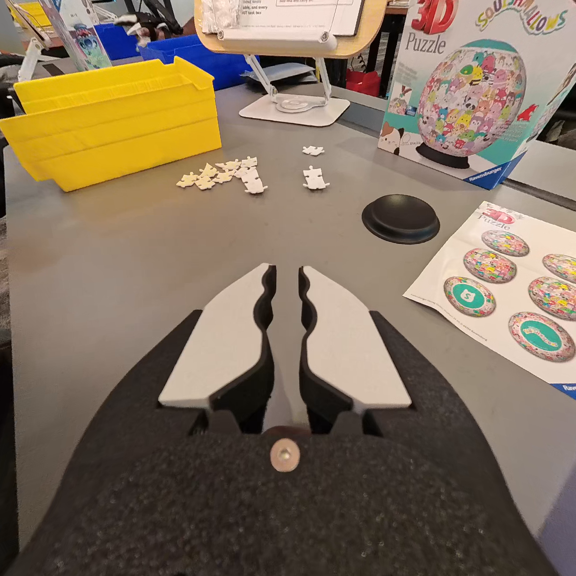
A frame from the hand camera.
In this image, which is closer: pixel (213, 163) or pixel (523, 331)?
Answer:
pixel (523, 331)
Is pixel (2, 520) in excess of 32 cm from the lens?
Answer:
nope
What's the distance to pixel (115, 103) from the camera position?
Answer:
~33.3 cm
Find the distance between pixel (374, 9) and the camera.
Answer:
~35.6 cm
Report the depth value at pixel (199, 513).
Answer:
~4.1 cm
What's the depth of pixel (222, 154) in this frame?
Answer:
~43.8 cm
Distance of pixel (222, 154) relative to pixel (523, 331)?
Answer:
~48.3 cm
